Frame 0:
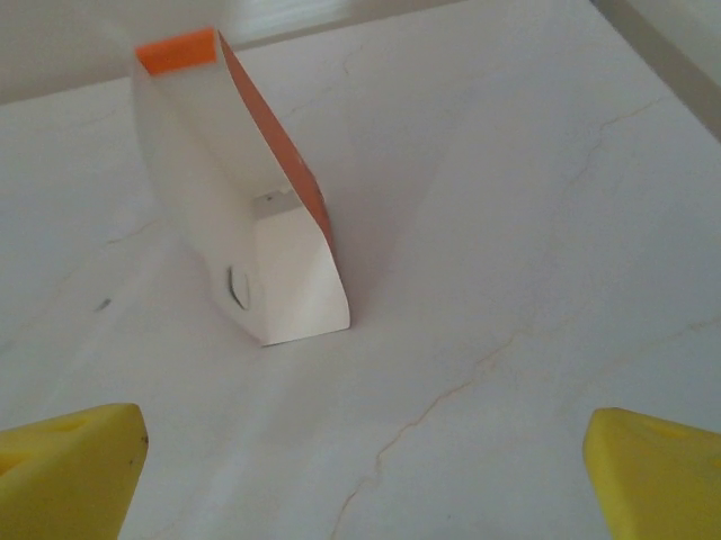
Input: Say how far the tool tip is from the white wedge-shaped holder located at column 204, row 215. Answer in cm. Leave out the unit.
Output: 19.0
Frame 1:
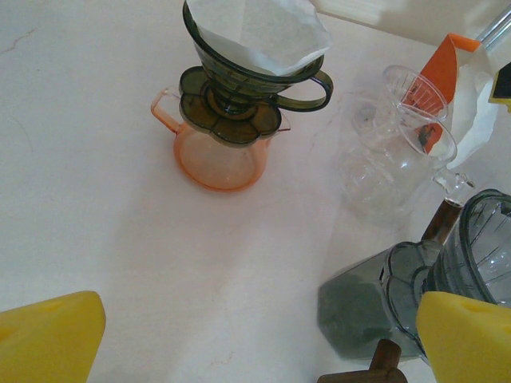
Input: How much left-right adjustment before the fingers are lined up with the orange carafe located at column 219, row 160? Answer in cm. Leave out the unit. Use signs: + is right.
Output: -4.3
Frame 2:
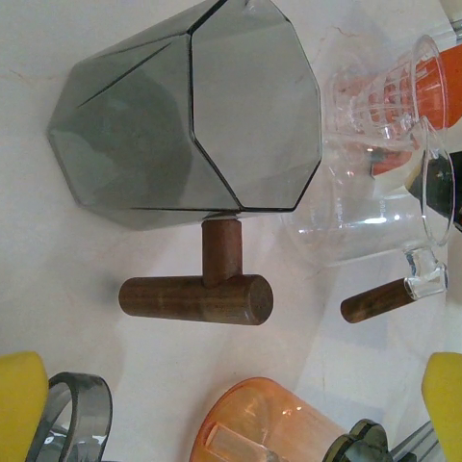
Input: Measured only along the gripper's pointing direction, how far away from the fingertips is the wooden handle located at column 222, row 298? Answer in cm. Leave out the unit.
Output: 5.0
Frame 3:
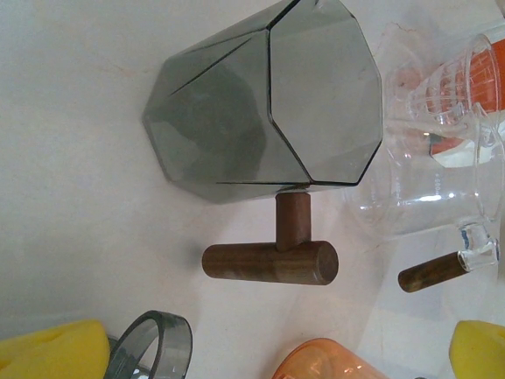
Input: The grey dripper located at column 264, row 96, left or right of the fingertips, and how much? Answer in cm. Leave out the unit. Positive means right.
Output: -0.5
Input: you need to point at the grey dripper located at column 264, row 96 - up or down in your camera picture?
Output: up
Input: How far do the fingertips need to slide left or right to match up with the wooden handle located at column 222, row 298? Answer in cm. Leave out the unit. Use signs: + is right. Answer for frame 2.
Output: -0.4
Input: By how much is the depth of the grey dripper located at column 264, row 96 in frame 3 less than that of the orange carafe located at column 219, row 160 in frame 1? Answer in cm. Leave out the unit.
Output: 22.3
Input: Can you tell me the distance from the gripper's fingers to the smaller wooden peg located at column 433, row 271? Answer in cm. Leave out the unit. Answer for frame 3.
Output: 25.3
